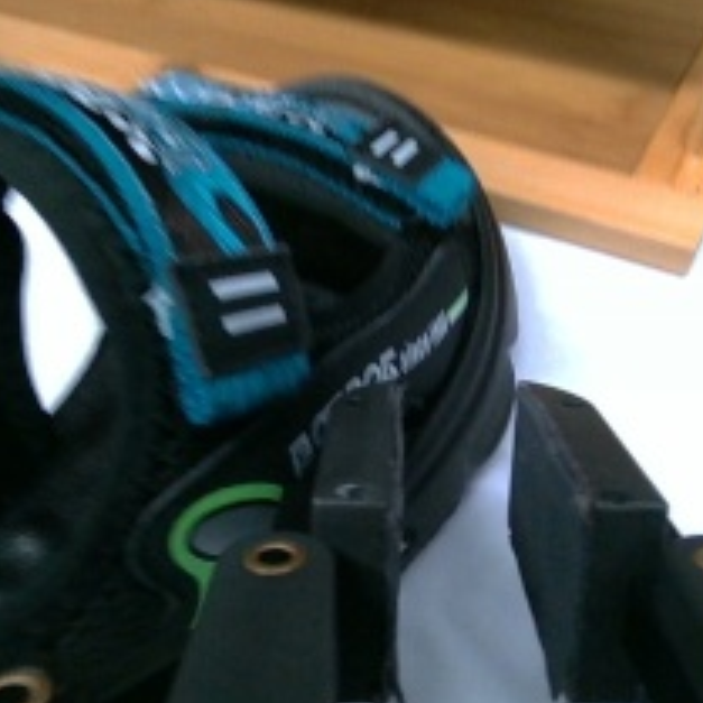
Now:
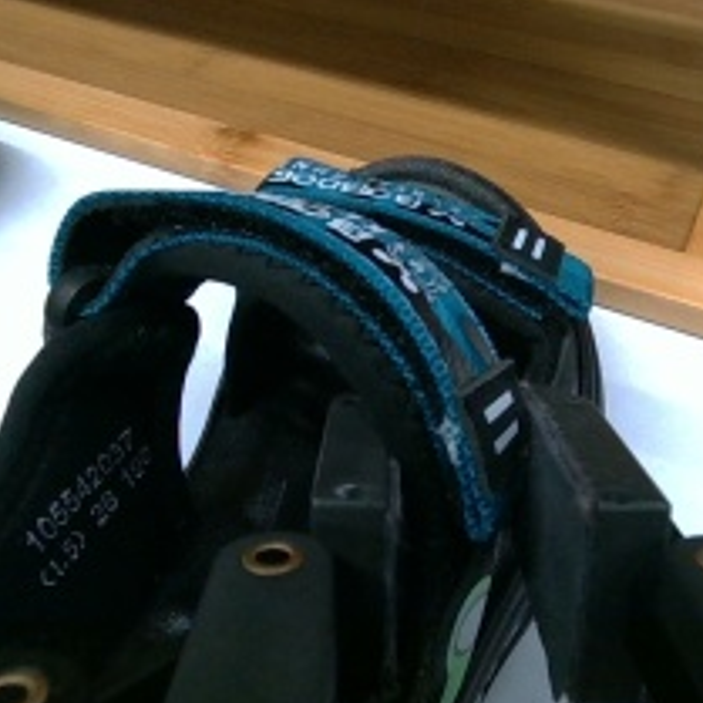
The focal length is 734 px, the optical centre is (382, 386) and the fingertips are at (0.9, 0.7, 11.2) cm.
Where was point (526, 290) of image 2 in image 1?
[382, 197]
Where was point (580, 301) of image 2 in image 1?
[448, 209]
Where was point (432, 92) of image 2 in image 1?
[389, 18]
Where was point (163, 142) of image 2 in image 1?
[103, 78]
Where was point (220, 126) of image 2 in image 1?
[163, 59]
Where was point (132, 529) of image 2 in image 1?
out of view
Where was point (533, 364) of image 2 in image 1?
[379, 273]
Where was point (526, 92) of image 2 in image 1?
[489, 14]
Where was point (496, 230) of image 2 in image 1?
[359, 134]
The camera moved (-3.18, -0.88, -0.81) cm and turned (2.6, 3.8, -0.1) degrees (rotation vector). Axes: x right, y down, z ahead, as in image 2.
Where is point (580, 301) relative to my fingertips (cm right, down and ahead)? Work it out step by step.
Match in image 1: (448, 209)
Lens distortion: small
Without the rotation = (448, 209) rotated by (-2.6, -3.8, 0.1) degrees = (399, 245)
Disparity in x = 399 - 580 = -181 px
Pixels from centre = 399 - 382 = 17 px
Depth = (focal length * move right - pixels from centre * move ahead) / disparity = (734 * (-3.18) - 17 * (-0.81)) / (-181) = (-2334.12 - (-13.77)) / (-181) = -2320.35 / (-181) = 12.8 cm
Right of the camera = (x - centre x) * depth / focal length = (580 - 382) * 12.8 / 734 = 3.5 cm
Down from the camera = (y - centre y) * depth / focal length = (301 - 386) * 12.8 / 734 = -1.5 cm
Offset = (right, down, depth) - fingertips = (3.5, -1.5, 12.8) - (0.9, 0.7, 11.2) = (2.6, -2.2, 1.6) cm
Between the fingers? no
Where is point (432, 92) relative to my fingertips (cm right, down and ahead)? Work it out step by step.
Match in image 1: (389, 18)
Lens distortion: small
Without the rotation = (389, 18) rotated by (-2.6, -3.8, 0.1) degrees = (341, 58)
Disparity in x = 341 - 432 = -91 px
Pixels from centre = 341 - 382 = -41 px
Depth = (focal length * move right - pixels from centre * move ahead) / disparity = (734 * (-3.18) - (-41) * (-0.81)) / (-91) = (-2334.12 - 33.21) / (-91) = -2367.33 / (-91) = 26.0 cm
Right of the camera = (x - centre x) * depth / focal length = (432 - 382) * 26.0 / 734 = 1.8 cm
Down from the camera = (y - centre y) * depth / focal length = (92 - 386) * 26.0 / 734 = -10.4 cm
Offset = (right, down, depth) - fingertips = (1.8, -10.4, 26.0) - (0.9, 0.7, 11.2) = (0.9, -11.1, 14.8) cm
Between the fingers? no
